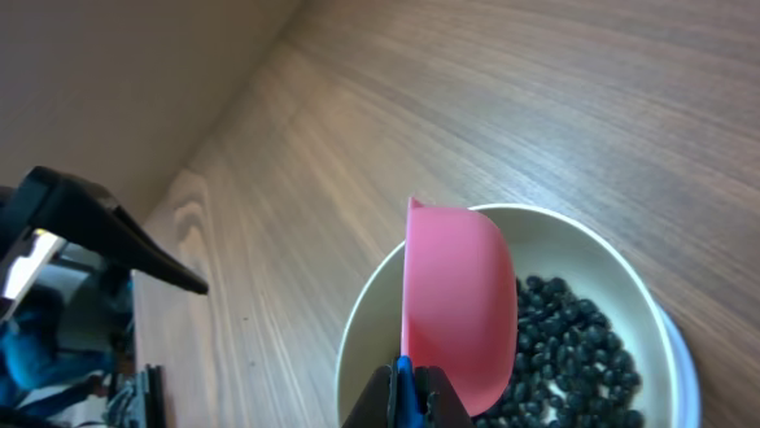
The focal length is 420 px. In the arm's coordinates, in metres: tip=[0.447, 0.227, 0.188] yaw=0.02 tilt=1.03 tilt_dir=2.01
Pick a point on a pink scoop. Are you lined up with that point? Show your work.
Pink scoop: pixel (459, 278)
Going straight down, the gripper lands at: (479, 400)
Offset right in the image ~ 0.003 m
Offset up in the image ~ 0.033 m
Image right, in the arm's axes = (cos(yaw), sin(yaw)) = (cos(0.02), sin(0.02)) = (1.000, 0.020)
Image up, in the arm's axes = (-sin(yaw), cos(yaw)) = (-0.020, 1.000)
Move = offset right * image right + offset up * image up = 0.003 * (1.000, 0.020) + 0.033 * (-0.020, 1.000) = (0.002, 0.033) m
Target = tip + move = (0.447, 0.227) + (0.002, 0.033) = (0.449, 0.260) m
Length of the move = sqrt(0.002**2 + 0.033**2) = 0.033 m
Lined up (within 0.02 m)? 0.033 >= 0.02, so no
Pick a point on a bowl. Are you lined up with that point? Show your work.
Bowl: pixel (558, 248)
Going straight down, the gripper lands at: (479, 400)
Offset right in the image ~ 0.006 m
Offset up in the image ~ 0.084 m
Image right, in the arm's axes = (cos(yaw), sin(yaw)) = (cos(0.02), sin(0.02)) = (1.000, 0.020)
Image up, in the arm's axes = (-sin(yaw), cos(yaw)) = (-0.020, 1.000)
Move = offset right * image right + offset up * image up = 0.006 * (1.000, 0.020) + 0.084 * (-0.020, 1.000) = (0.004, 0.084) m
Target = tip + move = (0.447, 0.227) + (0.004, 0.084) = (0.451, 0.311) m
Length of the move = sqrt(0.004**2 + 0.084**2) = 0.084 m
Lined up (within 0.02 m)? 0.084 >= 0.02, so no
